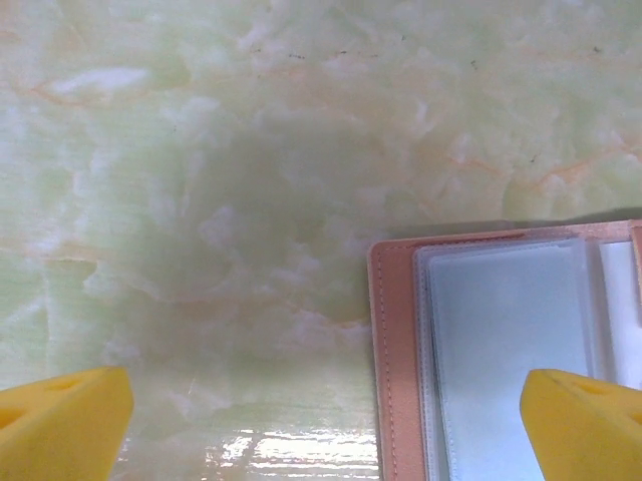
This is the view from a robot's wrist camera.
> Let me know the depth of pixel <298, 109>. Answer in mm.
140
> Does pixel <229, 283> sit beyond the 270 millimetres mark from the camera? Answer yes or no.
No.
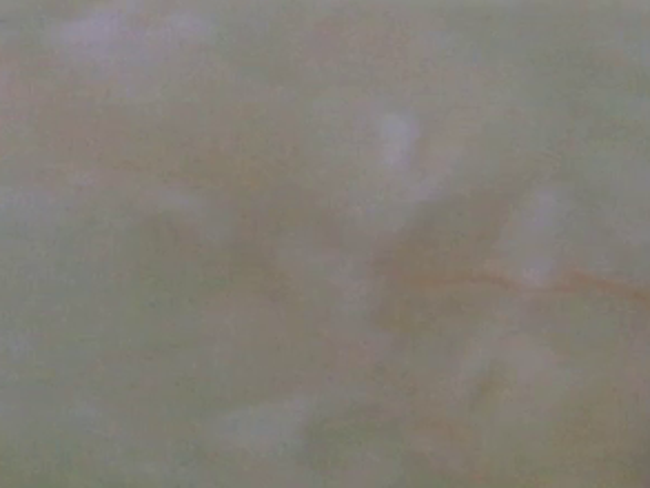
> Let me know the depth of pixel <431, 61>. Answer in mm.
101
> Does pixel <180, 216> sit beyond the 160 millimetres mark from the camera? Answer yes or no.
No.
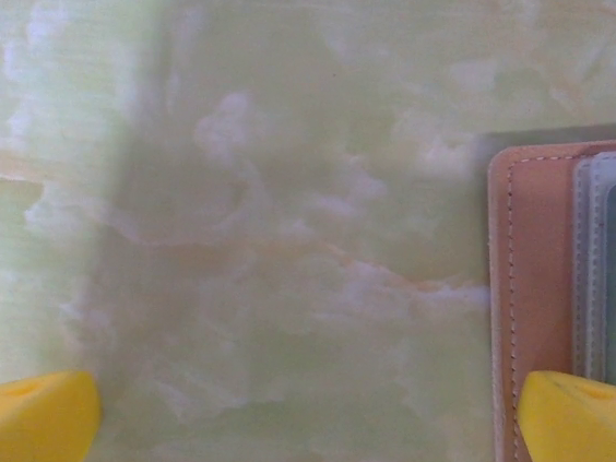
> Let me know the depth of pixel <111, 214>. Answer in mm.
92
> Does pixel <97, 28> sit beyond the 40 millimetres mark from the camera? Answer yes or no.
Yes.
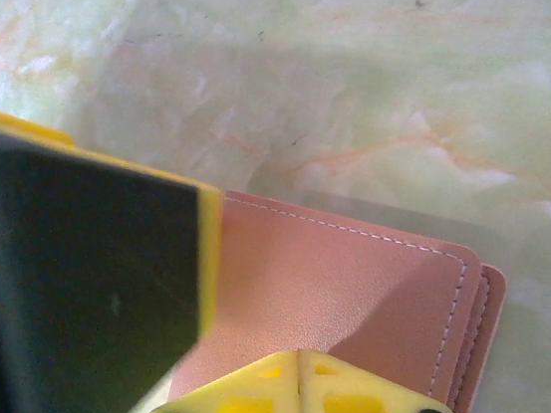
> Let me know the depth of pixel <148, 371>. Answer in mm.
75
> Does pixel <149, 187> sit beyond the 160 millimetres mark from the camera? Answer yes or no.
No.
